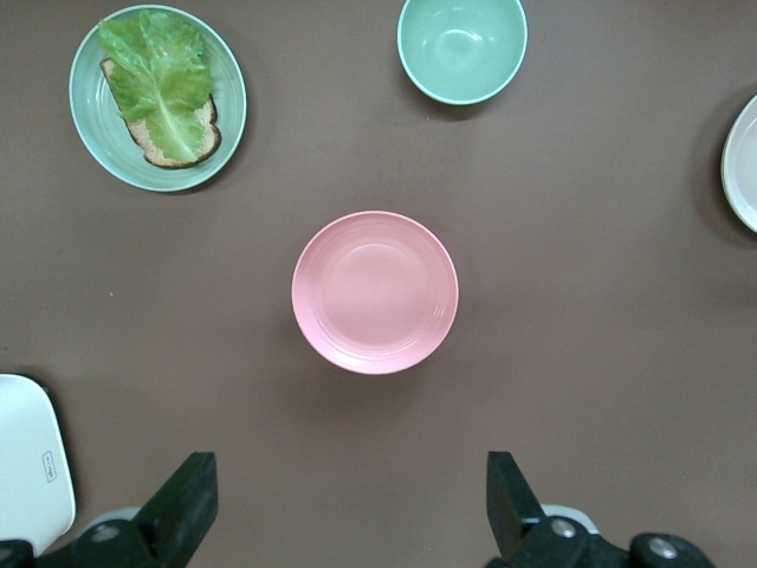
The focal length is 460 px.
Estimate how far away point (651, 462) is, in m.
0.60
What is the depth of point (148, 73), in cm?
50.1
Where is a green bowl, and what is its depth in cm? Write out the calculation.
Location: (461, 47)
Opposite edges: (399, 52), (524, 52)
Span in the image = 524 − 399 = 125 px
True span ≈ 13.1 cm
Distance from the camera = focal length × true span ÷ span in the image = 460 × 13.1 ÷ 125 = 48.2 cm
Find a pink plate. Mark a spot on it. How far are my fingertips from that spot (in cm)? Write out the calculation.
Where the fingertips would meet: at (353, 462), depth ≈ 16.4 cm
Pink plate: at (374, 284), depth ≈ 56.7 cm
Ahead = object depth − fingertip depth = 56.7 − 16.4 = 40.3 cm
Right of the fingertips ≈ 0.1 cm
Down from the fingertips ≈ -6.8 cm
Straight-line distance = √(ahead² + right² + down²) = √(40.3² + 0.1² + (-6.8)²) = 40.9 cm
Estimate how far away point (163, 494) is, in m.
0.12
